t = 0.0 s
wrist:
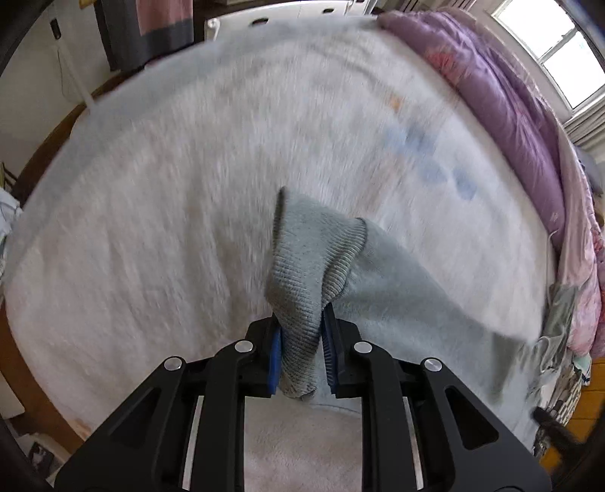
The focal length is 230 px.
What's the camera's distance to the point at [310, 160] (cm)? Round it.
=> 25 centimeters
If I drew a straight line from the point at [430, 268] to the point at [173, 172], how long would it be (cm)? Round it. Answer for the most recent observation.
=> 33 centimeters
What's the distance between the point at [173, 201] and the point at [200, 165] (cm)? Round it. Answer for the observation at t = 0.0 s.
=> 5 centimeters
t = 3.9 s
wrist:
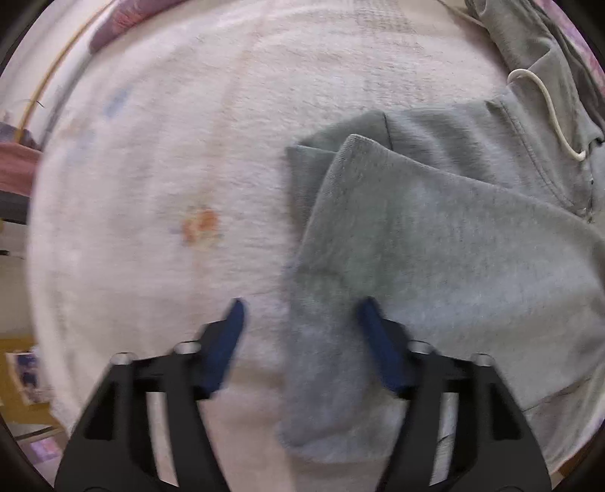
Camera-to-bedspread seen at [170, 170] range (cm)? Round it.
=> 13 centimeters
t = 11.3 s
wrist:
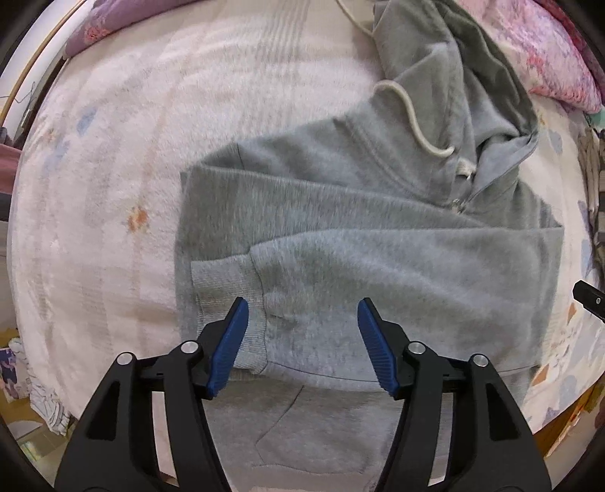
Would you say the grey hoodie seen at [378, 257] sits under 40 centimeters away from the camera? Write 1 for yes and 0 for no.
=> 1
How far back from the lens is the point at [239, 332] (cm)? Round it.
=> 10 centimeters
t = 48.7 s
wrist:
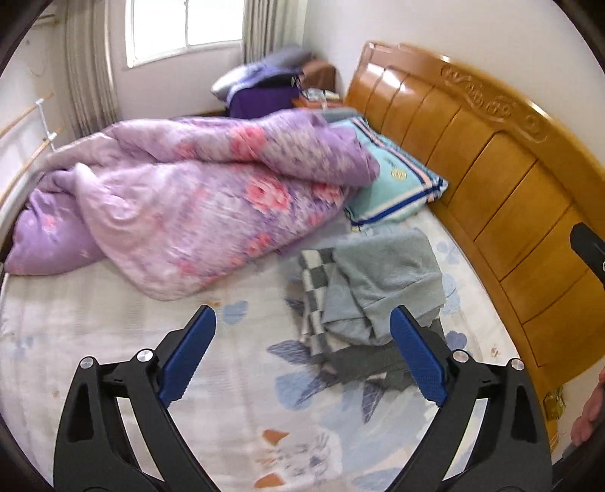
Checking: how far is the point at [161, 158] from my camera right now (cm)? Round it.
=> 73 centimeters
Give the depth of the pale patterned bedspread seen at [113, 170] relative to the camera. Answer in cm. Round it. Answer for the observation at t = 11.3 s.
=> 19 centimeters
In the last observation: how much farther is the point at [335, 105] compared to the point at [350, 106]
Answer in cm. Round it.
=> 30 centimeters
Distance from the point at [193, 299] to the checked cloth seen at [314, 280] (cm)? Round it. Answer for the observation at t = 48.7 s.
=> 31 centimeters
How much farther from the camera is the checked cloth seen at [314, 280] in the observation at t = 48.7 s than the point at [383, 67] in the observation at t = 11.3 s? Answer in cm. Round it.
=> 33 centimeters
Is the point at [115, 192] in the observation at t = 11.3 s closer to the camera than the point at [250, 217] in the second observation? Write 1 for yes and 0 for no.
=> 0
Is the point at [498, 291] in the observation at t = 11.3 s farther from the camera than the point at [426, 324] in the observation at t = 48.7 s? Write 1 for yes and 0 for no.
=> 0
